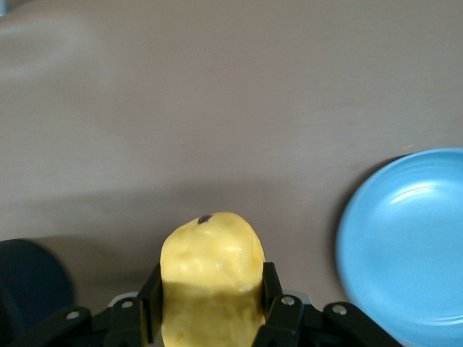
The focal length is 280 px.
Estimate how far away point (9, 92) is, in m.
0.36
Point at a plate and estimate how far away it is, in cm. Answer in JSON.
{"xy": [405, 246], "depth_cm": 28.4}
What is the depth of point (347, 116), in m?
0.30
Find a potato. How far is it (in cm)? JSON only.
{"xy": [211, 278], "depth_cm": 12.4}
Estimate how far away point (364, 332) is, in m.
0.09
